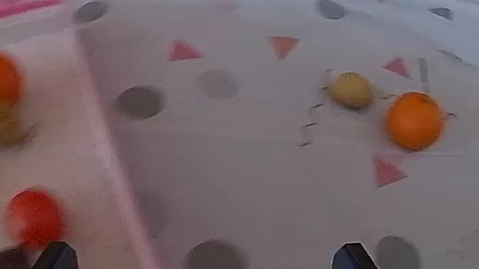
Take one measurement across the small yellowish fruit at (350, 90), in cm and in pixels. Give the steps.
Real span ≈ 3.3 cm
Edge pixels: (334, 77), (369, 106)
Span in the image = sqrt((369 - 334)^2 + (106 - 77)^2) = 45 px
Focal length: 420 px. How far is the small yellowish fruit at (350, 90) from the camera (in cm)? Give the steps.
Distance = focal length * real span / span in the image = 420 * 3.3 / 45 = 30.8 cm
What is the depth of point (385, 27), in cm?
37.1
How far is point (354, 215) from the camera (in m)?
0.230
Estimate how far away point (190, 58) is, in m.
0.308
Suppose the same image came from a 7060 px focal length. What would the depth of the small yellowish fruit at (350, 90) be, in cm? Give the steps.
Distance = focal length * real span / span in the image = 7060 * 3.3 / 45 = 517.7 cm
